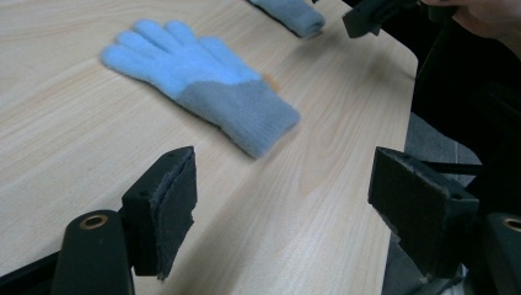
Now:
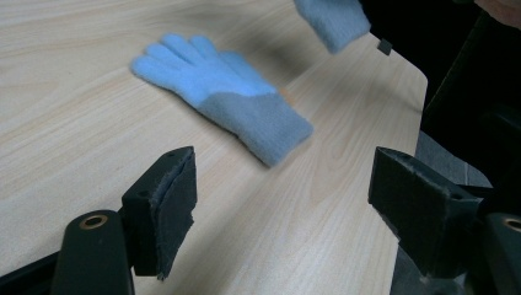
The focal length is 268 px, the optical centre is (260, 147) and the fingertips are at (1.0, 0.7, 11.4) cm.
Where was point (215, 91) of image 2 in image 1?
[194, 80]
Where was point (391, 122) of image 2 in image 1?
[381, 105]
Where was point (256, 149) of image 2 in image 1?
[240, 140]
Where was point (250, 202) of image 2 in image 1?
[235, 196]
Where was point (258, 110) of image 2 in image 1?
[242, 99]
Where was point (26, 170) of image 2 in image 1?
out of view
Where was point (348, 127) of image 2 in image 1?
[337, 112]
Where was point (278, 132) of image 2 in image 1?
[263, 121]
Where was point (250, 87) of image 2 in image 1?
[232, 75]
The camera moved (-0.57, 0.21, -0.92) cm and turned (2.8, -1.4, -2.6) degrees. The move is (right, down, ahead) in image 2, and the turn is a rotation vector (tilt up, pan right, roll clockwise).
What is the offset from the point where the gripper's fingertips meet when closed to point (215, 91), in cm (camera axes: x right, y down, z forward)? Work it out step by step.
Match in image 1: (194, 80)
Lens distortion: small
With the camera's turn undone = (194, 80) rotated by (-2.8, 1.4, 2.6) degrees = (204, 91)
Disparity in x = 204 - 215 = -11 px
Pixels from centre = 204 - 260 = -56 px
Depth = (focal length · move right - pixels from centre · move ahead) / disparity = (268 · (-0.57) - (-56) · (-0.92)) / (-11) = (-152.76 - 51.52) / (-11) = -204.28 / (-11) = 18.6 cm
Right of the camera = (x - centre x) · depth / focal length = (215 - 260) · 18.6 / 268 = -3.1 cm
Down from the camera = (y - centre y) · depth / focal length = (91 - 147) · 18.6 / 268 = -3.9 cm
From the fingertips = (right, down, depth) - fingertips = (-3.1, -3.9, 18.6) - (1.0, 0.7, 11.4) = (-4.1, -4.6, 7.2) cm
Between the fingers? no
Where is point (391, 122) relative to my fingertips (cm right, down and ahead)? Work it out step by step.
Match in image 1: (381, 105)
Lens distortion: small
With the camera's turn undone = (381, 105) rotated by (-2.8, 1.4, 2.6) degrees = (390, 124)
Disparity in y = 124 - 122 = 2 px, too small to triangulate
Depth by eye ≈ 28.7 cm
Right of the camera = (x - centre x) · depth / focal length = (391 - 260) · 28.7 / 268 = 14.0 cm
Down from the camera = (y - centre y) · depth / focal length = (122 - 147) · 28.7 / 268 = -2.7 cm
From the fingertips = (right, down, depth) - fingertips = (14.0, -2.7, 28.7) - (1.0, 0.7, 11.4) = (13.0, -3.4, 17.3) cm
Between the fingers? no
